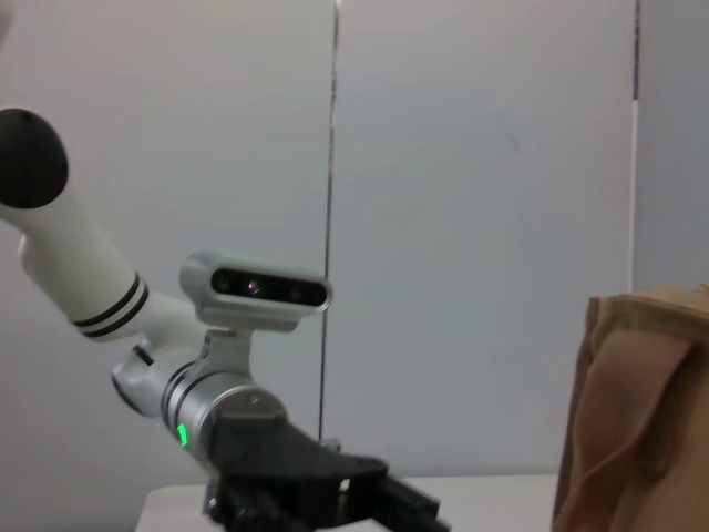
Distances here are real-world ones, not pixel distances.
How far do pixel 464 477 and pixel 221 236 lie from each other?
0.435 meters

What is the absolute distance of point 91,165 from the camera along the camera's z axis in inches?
31.41

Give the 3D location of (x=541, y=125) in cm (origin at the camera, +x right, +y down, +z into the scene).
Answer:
(23.4, -18.6, 88.2)

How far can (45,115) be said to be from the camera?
79.4 cm

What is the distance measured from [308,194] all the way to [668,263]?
1.485ft

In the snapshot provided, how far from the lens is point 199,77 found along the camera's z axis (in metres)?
0.818

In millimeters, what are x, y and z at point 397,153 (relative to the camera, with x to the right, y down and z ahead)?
(45, -146, 855)

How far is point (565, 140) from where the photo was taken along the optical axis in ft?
2.912

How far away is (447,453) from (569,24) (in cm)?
58.2

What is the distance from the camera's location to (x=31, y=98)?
786 millimetres

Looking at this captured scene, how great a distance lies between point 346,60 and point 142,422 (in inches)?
19.91

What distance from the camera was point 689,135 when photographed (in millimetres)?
799

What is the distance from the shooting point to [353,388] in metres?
0.854

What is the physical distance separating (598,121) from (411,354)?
394 millimetres

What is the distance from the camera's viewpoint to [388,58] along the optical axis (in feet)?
2.786

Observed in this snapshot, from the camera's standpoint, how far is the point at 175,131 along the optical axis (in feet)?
2.674

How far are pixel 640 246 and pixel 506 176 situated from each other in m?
0.198

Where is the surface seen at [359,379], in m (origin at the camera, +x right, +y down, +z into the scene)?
(-0.003, 0.143, 0.855)
